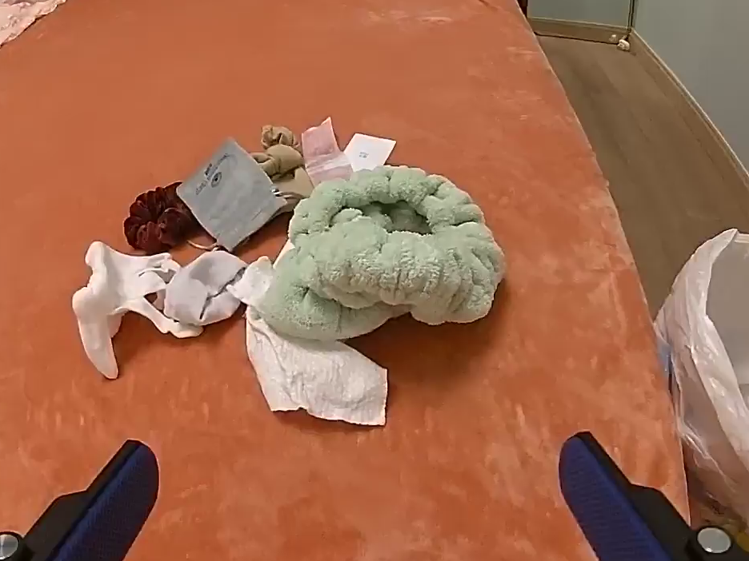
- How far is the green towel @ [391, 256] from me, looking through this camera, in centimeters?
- 27.8 centimeters
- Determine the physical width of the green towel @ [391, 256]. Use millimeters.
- 162 millimeters
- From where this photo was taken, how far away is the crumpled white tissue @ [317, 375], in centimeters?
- 31.8 centimeters
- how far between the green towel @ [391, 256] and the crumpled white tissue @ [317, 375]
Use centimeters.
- 9.6 centimeters
